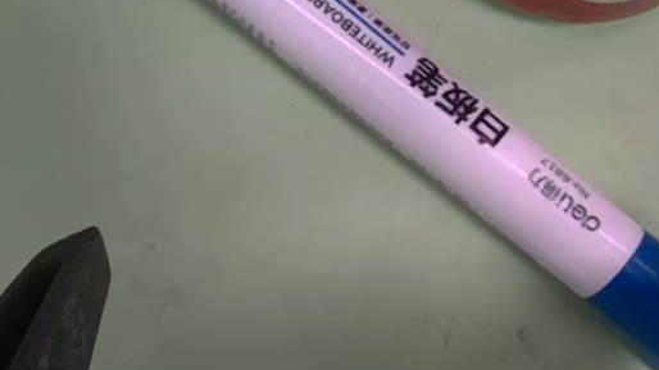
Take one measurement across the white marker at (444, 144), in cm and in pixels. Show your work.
Physical size ≈ 1.5 cm
Endpoints: (423, 171), (481, 101)
Size in the image = √((481 − 423)² + (171 − 101)²) = 91 px
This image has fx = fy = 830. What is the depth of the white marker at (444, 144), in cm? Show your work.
Depth = focal length × physical size / size in the image = 830 × 1.5 / 91 = 13.7 cm
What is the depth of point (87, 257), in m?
0.114
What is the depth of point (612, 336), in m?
0.149
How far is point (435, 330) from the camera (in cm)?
14.9
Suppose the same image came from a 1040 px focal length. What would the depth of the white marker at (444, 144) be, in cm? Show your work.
Depth = focal length × physical size / size in the image = 1040 × 1.5 / 91 = 17.1 cm
